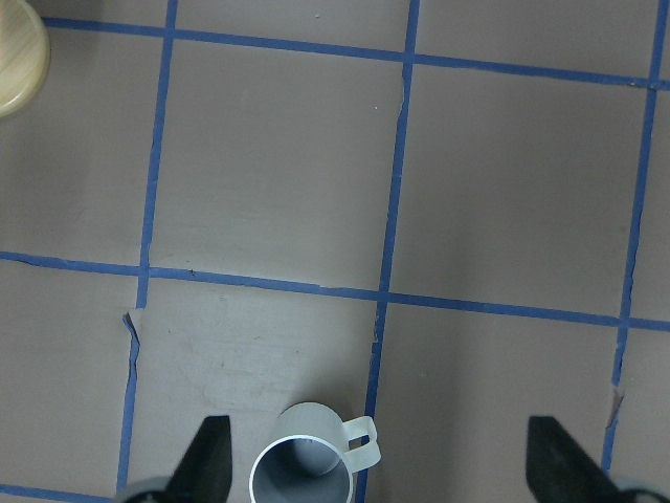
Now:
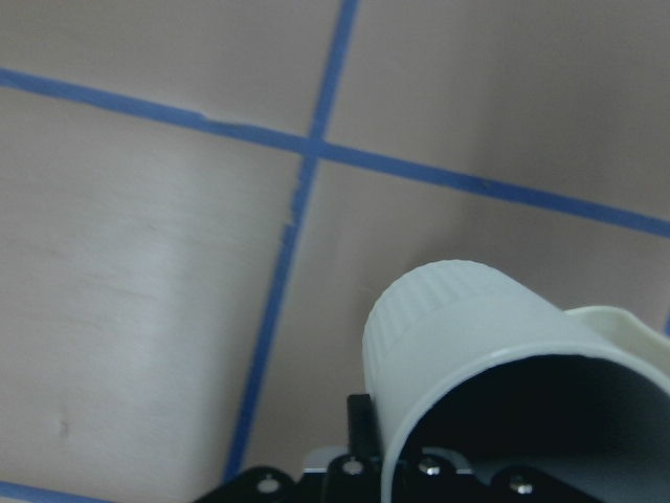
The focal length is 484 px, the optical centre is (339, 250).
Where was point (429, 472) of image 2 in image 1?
on the gripper
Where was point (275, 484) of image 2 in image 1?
on the gripper
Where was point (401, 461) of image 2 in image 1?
on the gripper
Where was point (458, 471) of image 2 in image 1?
on the gripper
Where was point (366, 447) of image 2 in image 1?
on the gripper
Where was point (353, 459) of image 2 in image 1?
on the gripper
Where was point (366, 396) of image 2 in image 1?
on the gripper
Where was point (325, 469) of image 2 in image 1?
on the gripper
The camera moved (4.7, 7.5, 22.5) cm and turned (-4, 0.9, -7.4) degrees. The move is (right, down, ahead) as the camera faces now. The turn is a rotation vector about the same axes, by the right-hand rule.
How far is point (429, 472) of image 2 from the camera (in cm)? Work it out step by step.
Same point in image 1: it moves with the camera, so can't triangulate
Depth ≈ 11.1 cm
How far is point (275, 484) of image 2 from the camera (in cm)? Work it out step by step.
Same point in image 1: it moves with the camera, so can't triangulate
Depth ≈ 10.6 cm
